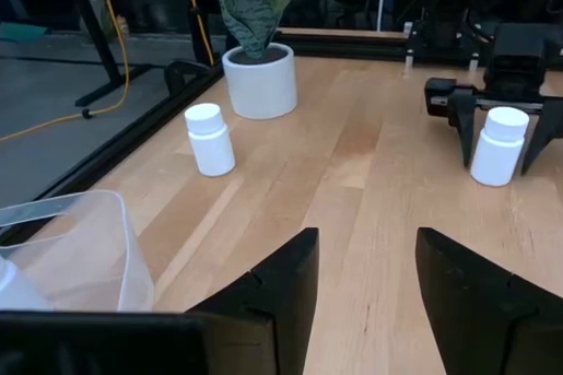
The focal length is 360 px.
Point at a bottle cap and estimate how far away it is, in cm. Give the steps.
Position in the image: (204, 117)
Endpoints: (187, 124), (220, 113)
Size in pixels = sqrt((220 - 187)**2 + (124 - 113)**2) = 35 px
Actual size ~ 3.4 cm
Distance from the camera = focal length * actual size / size in pixels = 360 * 3.4 / 35 = 35.0 cm
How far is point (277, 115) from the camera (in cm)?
47.4
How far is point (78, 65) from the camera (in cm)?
288.6
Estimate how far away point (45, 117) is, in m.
2.205
